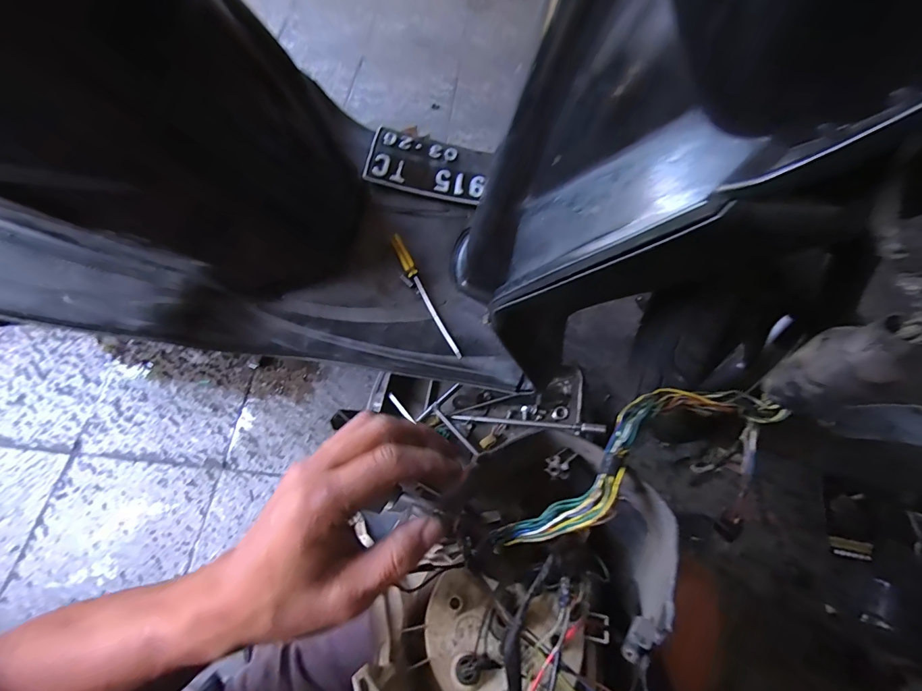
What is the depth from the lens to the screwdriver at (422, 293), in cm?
51.2
